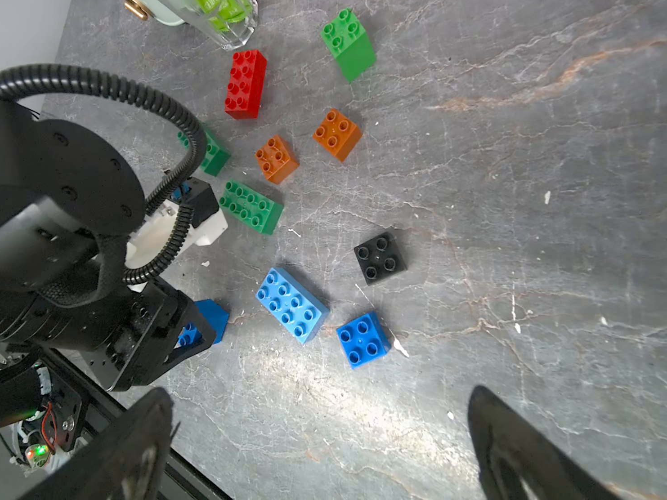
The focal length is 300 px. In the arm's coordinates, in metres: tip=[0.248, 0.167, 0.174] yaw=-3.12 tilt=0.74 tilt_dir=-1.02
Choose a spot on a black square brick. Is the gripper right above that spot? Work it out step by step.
Black square brick: pixel (379, 257)
Where the gripper would land: (408, 329)
Gap right in the picture ≈ -0.017 m
Gap up in the picture ≈ 0.052 m
Picture right, in the arm's axes = (cos(yaw), sin(yaw)) = (cos(-3.12), sin(-3.12)) = (-1.000, -0.022)
Picture up, in the arm's axes = (-sin(yaw), cos(yaw)) = (0.022, -1.000)
Move = gap right × picture right + gap up × picture up = -0.017 × (-1.000, -0.022) + 0.052 × (0.022, -1.000) = (0.018, -0.052) m
Target = tip + move = (0.248, 0.167) + (0.018, -0.052) = (0.266, 0.115) m
Length of the move = √(0.018² + (-0.052)²) = 0.055 m
Lined up (within 0.02 m)? 0.055 ≥ 0.02, so no
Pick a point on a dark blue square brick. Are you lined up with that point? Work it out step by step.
Dark blue square brick: pixel (363, 339)
Where the gripper would land: (408, 329)
Gap right in the picture ≈ -0.032 m
Gap up in the picture ≈ -0.007 m
Picture right, in the arm's axes = (cos(yaw), sin(yaw)) = (cos(-3.12), sin(-3.12)) = (-1.000, -0.022)
Picture up, in the arm's axes = (-sin(yaw), cos(yaw)) = (0.022, -1.000)
Move = gap right × picture right + gap up × picture up = -0.032 × (-1.000, -0.022) + (-0.007) × (0.022, -1.000) = (0.032, 0.008) m
Target = tip + move = (0.248, 0.167) + (0.032, 0.008) = (0.280, 0.175) m
Length of the move = √(0.032² + 0.008²) = 0.033 m
Lined up (within 0.02 m)? 0.033 ≥ 0.02, so no
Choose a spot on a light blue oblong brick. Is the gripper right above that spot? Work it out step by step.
Light blue oblong brick: pixel (292, 303)
Where the gripper would land: (408, 329)
Gap right in the picture ≈ -0.095 m
Gap up in the picture ≈ 0.017 m
Picture right, in the arm's axes = (cos(yaw), sin(yaw)) = (cos(-3.12), sin(-3.12)) = (-1.000, -0.022)
Picture up, in the arm's axes = (-sin(yaw), cos(yaw)) = (0.022, -1.000)
Move = gap right × picture right + gap up × picture up = -0.095 × (-1.000, -0.022) + 0.017 × (0.022, -1.000) = (0.095, -0.015) m
Target = tip + move = (0.248, 0.167) + (0.095, -0.015) = (0.343, 0.152) m
Length of the move = √(0.095² + (-0.015)²) = 0.096 m
Lined up (within 0.02 m)? 0.096 ≥ 0.02, so no
